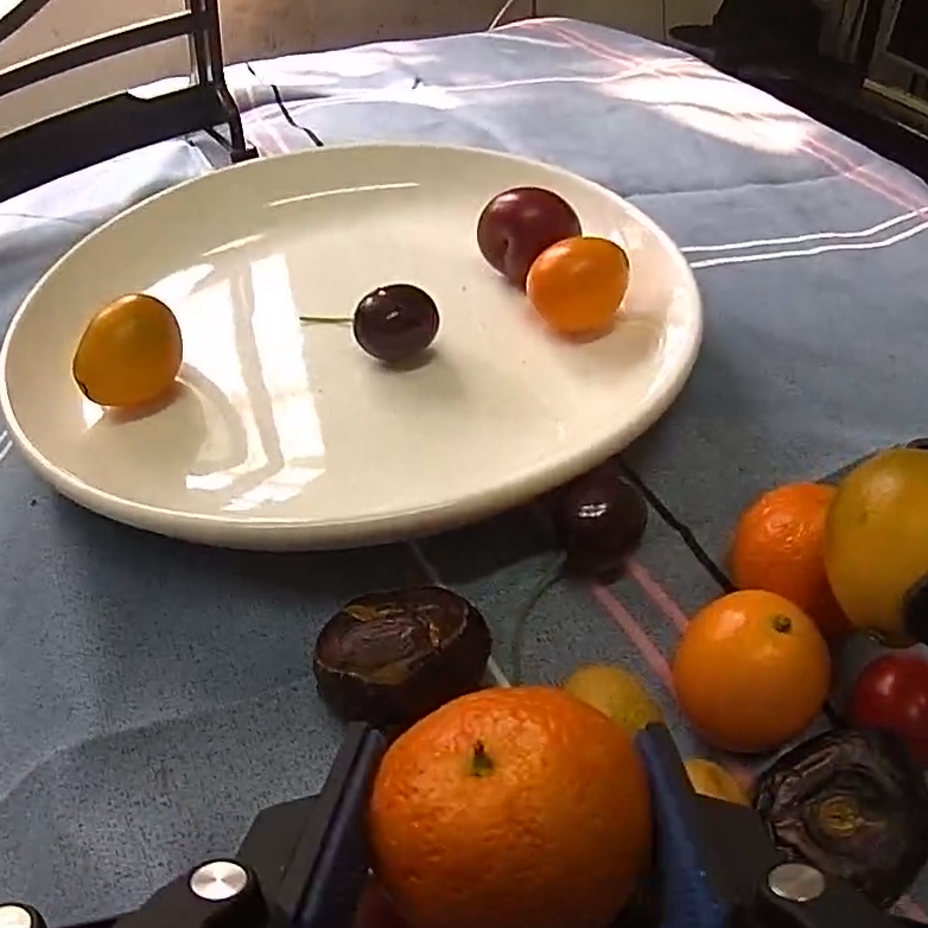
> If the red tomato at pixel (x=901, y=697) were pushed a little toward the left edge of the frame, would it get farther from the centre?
no
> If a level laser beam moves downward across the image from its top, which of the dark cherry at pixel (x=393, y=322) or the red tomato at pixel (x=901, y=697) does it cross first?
the dark cherry
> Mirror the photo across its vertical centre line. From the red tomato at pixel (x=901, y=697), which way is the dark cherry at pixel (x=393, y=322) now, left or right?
right
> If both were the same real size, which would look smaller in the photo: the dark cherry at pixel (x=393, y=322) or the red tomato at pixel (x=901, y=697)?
the dark cherry
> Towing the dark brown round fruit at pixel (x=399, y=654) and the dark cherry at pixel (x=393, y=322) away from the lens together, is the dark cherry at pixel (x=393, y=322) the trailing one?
no
